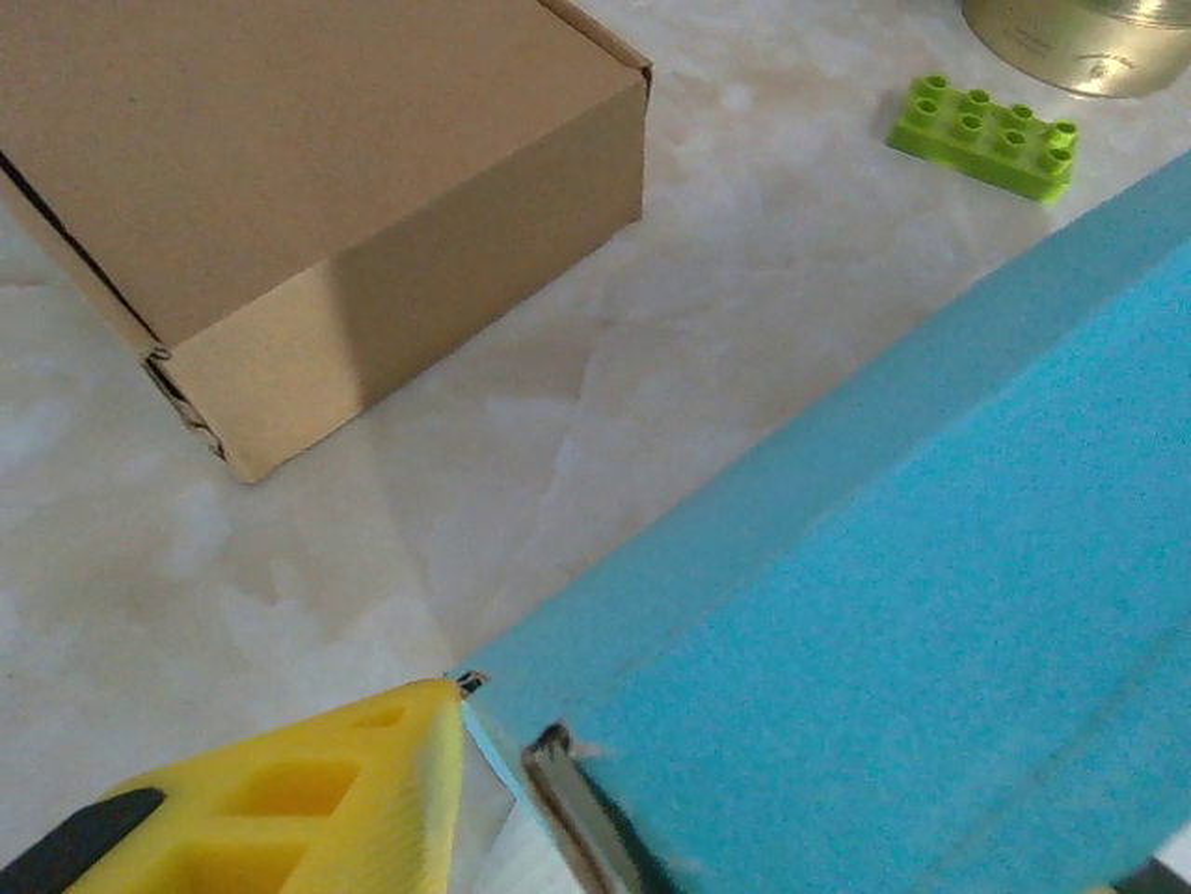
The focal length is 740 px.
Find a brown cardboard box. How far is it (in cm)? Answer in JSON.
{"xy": [300, 194], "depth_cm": 17.2}
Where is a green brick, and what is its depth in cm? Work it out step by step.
Location: (953, 129)
Edge pixels: (903, 107), (1073, 168)
Span in pixels = sqrt((1073 - 903)^2 + (168 - 107)^2) = 181 px
True span: about 6.2 cm
Depth = focal length * true span / span in pixels = 740 * 6.2 / 181 = 25.3 cm
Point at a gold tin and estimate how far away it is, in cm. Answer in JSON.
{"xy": [1098, 47], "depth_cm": 27.9}
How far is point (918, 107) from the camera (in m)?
0.26
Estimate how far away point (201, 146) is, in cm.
17.7
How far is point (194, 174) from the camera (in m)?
0.17
